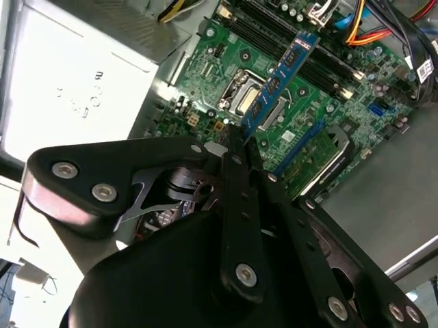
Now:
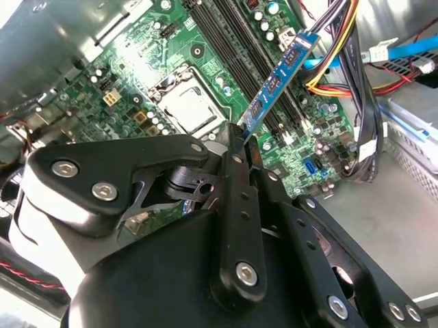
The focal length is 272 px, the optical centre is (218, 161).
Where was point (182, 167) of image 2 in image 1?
moved
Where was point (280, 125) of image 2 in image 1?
[336, 85]
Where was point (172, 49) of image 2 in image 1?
[225, 63]
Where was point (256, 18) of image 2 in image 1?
[284, 9]
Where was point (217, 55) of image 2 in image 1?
[262, 51]
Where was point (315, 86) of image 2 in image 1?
[354, 39]
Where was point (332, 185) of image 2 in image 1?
[406, 118]
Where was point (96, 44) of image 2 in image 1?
[168, 85]
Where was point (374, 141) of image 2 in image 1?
[429, 60]
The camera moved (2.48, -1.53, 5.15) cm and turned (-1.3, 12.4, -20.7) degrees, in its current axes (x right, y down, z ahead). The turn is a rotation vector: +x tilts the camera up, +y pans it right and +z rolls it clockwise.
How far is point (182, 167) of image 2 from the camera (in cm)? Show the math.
In image 1: it moved, so can't triangulate
Estimated depth ≈ 11.2 cm
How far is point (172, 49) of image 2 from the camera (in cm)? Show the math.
In image 1: (225, 63)
Lens distortion: small
Corrected for the turn = (225, 63) rotated by (1.3, -12.4, 20.7) degrees = (203, 54)
Disparity in x = 203 - 172 = 31 px
Pixels from centre = 203 - 218 = -15 px
Depth = (focal length × move right - pixels from centre × move ahead) / disparity = (272 × 2.48 - (-15) × 5.15) / 31 = (674.56 - (-77.25)) / 31 = 751.81 / 31 = 24.3 cm
